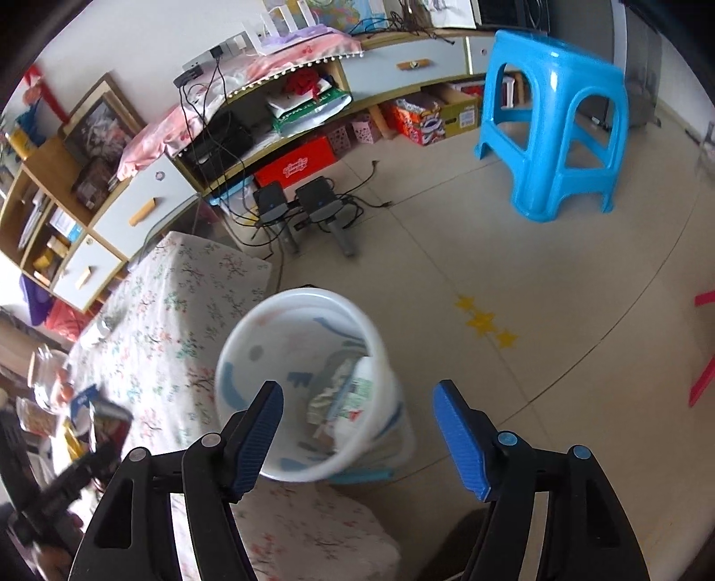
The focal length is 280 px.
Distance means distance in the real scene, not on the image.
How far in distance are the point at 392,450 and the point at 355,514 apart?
0.119 metres

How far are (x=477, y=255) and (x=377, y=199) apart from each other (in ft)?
1.105

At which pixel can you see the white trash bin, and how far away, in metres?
(250,338), 0.298 metres

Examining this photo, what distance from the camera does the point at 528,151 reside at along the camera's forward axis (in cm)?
47.9

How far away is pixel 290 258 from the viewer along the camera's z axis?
0.735m

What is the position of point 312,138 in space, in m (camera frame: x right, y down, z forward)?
(-0.161, -0.605, 0.801)

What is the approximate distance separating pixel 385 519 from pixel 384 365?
0.393m

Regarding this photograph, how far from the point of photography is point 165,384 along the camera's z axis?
26.8cm

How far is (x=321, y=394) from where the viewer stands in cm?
37.7

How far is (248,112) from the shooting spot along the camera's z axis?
0.679 metres

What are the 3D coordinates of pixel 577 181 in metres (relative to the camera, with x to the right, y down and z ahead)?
(0.540, -0.329, 0.463)

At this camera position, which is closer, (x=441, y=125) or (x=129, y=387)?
(x=129, y=387)

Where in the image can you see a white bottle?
[358,402]

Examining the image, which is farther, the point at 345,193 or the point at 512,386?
the point at 345,193

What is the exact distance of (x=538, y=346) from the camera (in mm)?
471

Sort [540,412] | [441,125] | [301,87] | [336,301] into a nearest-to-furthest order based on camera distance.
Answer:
[336,301], [540,412], [301,87], [441,125]

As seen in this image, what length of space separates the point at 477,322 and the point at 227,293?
0.485 metres

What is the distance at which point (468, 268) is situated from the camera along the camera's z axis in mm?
585

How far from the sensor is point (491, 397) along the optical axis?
46.0 centimetres
